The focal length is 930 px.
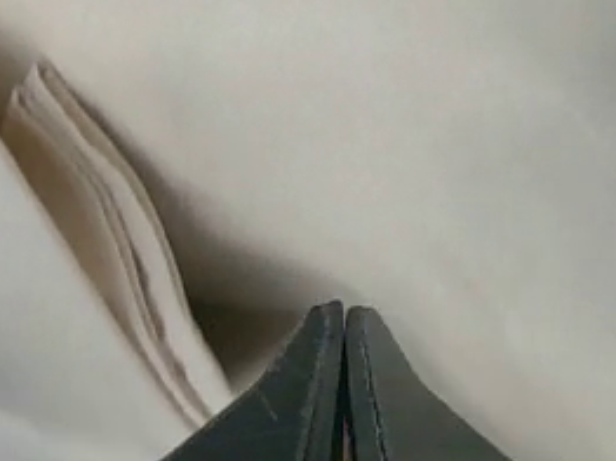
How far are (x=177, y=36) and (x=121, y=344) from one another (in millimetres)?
83

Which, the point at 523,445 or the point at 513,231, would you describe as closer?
the point at 513,231

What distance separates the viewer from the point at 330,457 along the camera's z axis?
0.282 ft

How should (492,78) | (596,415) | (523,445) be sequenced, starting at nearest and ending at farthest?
(492,78) < (596,415) < (523,445)

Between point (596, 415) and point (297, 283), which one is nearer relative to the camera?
point (596, 415)

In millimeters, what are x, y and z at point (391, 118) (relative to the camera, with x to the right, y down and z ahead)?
(20, -27, 219)

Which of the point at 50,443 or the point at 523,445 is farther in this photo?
the point at 50,443

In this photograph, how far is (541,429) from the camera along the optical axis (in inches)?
9.54

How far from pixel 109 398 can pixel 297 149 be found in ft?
0.285

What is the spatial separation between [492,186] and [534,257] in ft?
0.064

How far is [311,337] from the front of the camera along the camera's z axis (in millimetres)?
125

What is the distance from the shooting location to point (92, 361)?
10.19 inches

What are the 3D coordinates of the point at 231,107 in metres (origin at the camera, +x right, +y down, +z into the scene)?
(-0.020, -0.033, 0.251)

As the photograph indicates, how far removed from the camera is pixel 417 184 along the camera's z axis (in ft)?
0.737

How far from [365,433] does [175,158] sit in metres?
0.192

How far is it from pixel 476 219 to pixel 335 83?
47mm

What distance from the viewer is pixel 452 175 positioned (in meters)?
0.216

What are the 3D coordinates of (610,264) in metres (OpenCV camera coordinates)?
(0.067, 0.008, 0.202)

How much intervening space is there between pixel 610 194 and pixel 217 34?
108mm

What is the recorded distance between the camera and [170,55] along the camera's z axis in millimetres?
254

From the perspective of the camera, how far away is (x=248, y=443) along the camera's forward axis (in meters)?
0.089

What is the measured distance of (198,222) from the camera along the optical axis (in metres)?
0.286

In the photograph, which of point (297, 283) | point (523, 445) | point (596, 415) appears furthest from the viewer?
point (297, 283)
